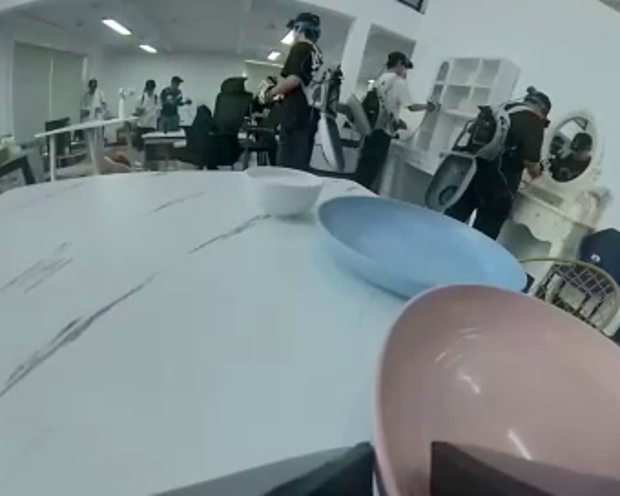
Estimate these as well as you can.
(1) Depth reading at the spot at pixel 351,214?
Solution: 14.1 inches
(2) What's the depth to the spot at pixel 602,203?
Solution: 52.0 inches
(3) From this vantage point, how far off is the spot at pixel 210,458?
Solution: 4.0 inches
